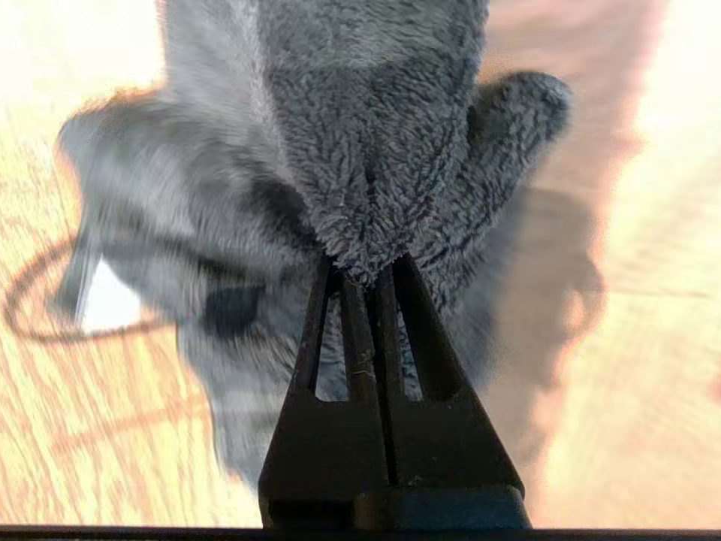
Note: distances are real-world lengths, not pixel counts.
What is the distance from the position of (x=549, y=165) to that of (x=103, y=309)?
18.5cm

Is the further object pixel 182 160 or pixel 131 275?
pixel 131 275

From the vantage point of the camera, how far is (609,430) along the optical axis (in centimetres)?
23.9

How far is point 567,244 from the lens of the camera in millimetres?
190

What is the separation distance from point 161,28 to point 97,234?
0.08 metres

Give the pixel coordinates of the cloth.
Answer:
[366, 151]

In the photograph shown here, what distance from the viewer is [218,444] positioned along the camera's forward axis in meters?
0.23

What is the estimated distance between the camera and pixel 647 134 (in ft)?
0.56

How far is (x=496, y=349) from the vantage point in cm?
21.4

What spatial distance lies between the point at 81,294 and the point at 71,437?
0.308 feet

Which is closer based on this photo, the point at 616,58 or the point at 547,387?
the point at 616,58

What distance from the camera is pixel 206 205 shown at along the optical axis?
0.532 feet

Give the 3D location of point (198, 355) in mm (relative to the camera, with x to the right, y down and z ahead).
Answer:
(-67, 35, 198)

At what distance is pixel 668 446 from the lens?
244 millimetres

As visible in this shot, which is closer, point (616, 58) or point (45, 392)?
point (616, 58)

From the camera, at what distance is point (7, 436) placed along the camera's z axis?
239 millimetres

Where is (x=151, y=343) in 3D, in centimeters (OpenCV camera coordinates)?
(-9.3, 3.3, 21.1)

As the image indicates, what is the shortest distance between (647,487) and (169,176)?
27.3cm
